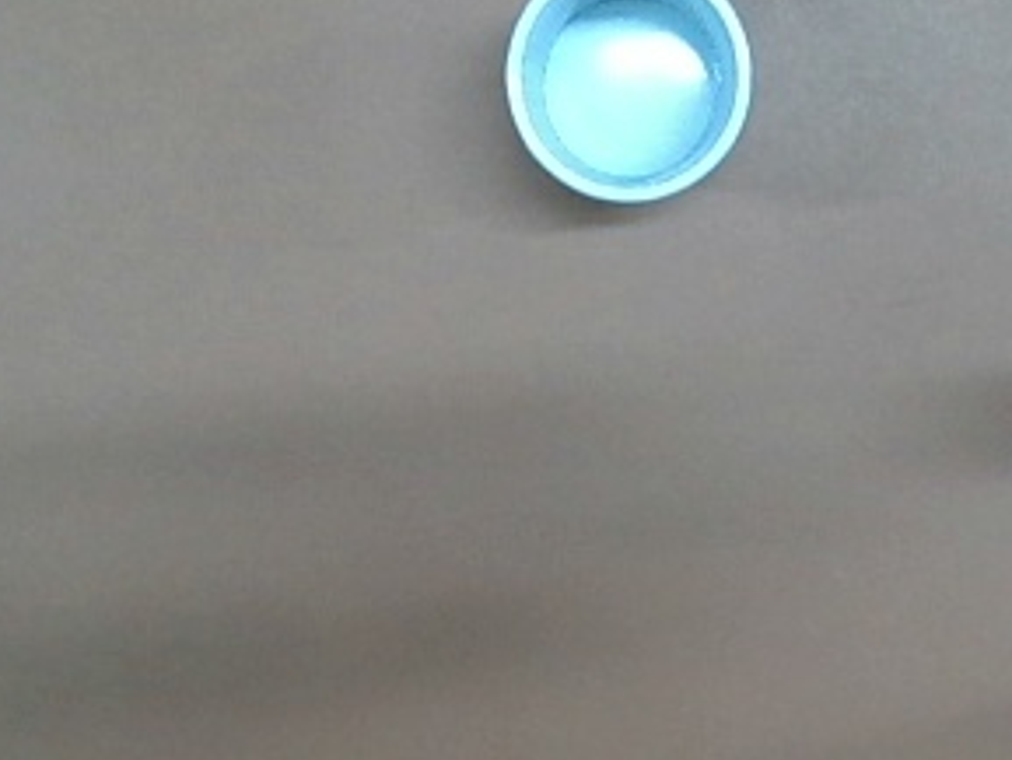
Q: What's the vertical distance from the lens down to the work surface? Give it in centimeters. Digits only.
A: 61.5
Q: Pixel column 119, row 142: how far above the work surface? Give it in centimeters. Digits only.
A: 0.0
